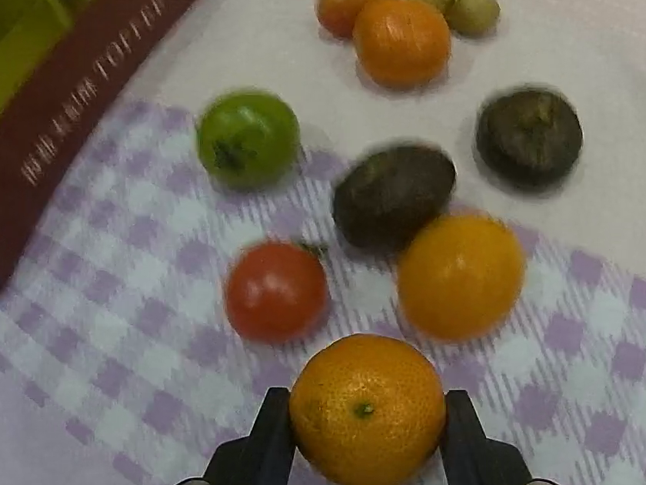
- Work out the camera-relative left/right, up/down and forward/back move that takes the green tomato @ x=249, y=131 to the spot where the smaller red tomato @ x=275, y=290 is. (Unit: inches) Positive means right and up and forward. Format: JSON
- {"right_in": 0.5, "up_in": -2.1, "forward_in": -0.7}
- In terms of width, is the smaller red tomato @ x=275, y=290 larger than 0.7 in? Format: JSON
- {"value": true}
